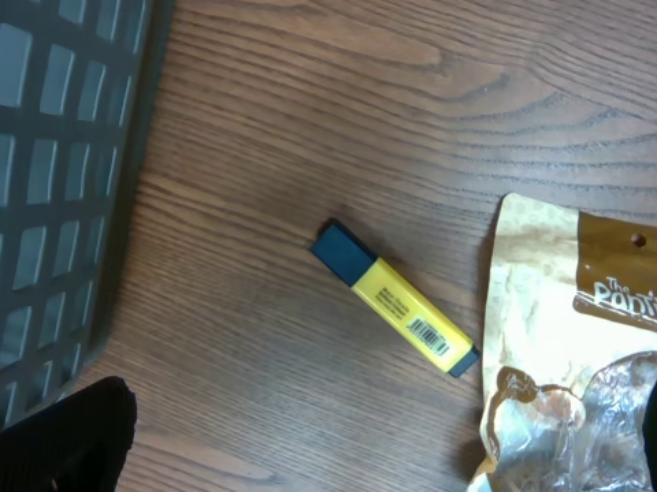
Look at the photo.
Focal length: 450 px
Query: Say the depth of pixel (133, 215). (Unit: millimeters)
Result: 289 mm
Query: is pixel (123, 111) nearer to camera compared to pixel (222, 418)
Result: yes
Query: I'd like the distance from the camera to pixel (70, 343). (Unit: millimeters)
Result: 245 mm
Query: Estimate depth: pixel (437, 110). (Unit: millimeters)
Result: 248 mm
